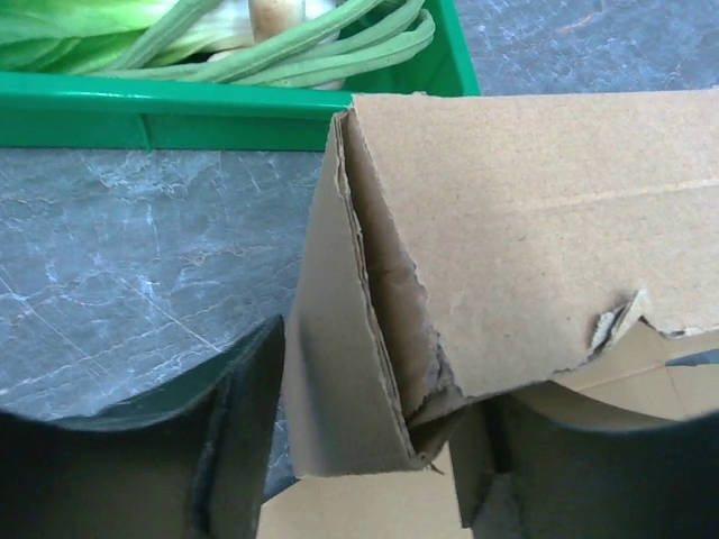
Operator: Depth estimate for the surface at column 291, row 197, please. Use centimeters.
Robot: Depth: 27.2 centimeters.
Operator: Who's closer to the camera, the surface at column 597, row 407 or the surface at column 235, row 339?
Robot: It looks like the surface at column 597, row 407 is nearer.
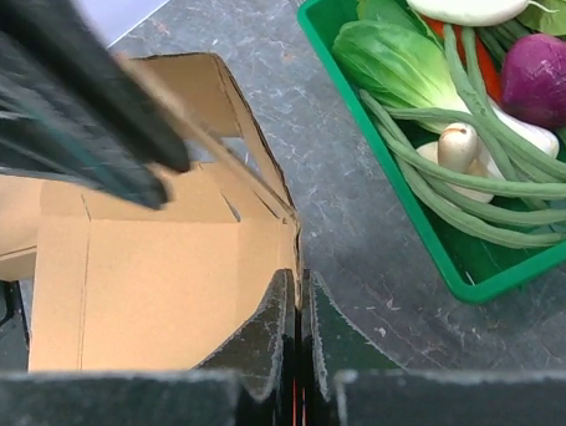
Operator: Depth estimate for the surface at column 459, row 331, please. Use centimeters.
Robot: Depth: 38.6 centimeters.
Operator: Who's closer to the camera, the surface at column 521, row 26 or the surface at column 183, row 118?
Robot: It looks like the surface at column 183, row 118 is nearer.
